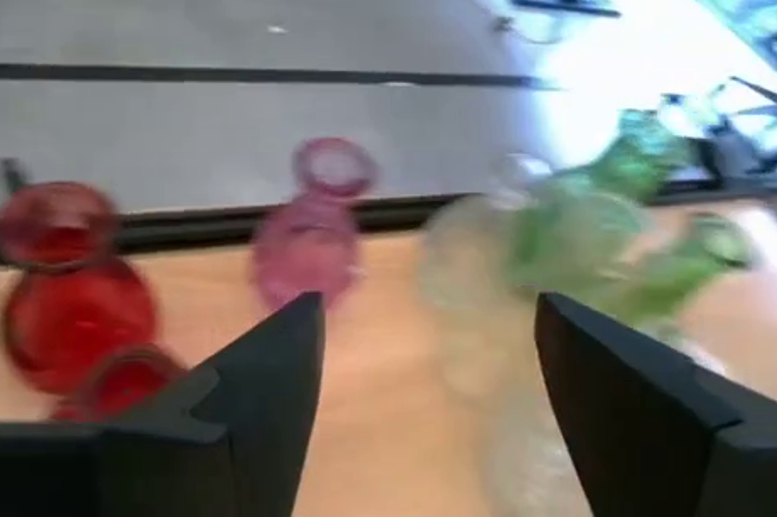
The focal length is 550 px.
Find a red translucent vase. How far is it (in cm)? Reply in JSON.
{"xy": [78, 315], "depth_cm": 23.2}
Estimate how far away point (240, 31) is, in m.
1.904
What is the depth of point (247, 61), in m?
1.811
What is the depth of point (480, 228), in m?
0.315
